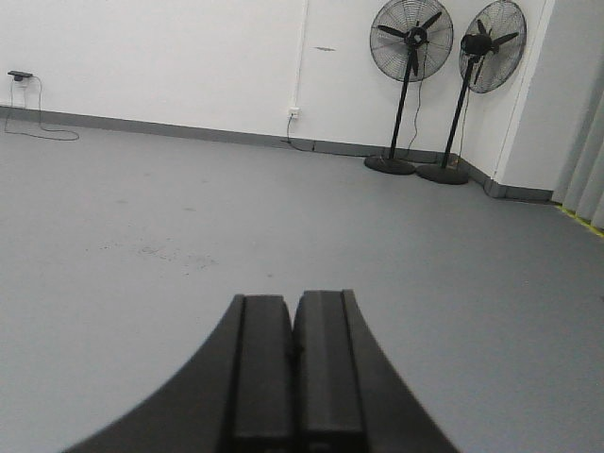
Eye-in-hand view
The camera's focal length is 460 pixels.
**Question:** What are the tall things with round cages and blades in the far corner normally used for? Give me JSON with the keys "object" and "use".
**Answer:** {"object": "pedestal fan", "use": "moving air to cool or ventilate a room"}

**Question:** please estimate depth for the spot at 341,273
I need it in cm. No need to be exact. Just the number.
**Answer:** 200

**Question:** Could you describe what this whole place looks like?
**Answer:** It's a large, mostly empty room with a smooth grey floor and plain white walls. Two black pedestal items with round wire cages stand near the far right corner, and some cables run along the base of the back wall. Dark gripper fingers show at the bottom of the view.

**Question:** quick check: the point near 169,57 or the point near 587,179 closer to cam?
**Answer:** point near 587,179

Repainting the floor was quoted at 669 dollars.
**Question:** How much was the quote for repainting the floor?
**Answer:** The quote was 669 dollars.

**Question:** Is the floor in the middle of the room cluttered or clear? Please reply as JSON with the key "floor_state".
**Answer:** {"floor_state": "clear"}

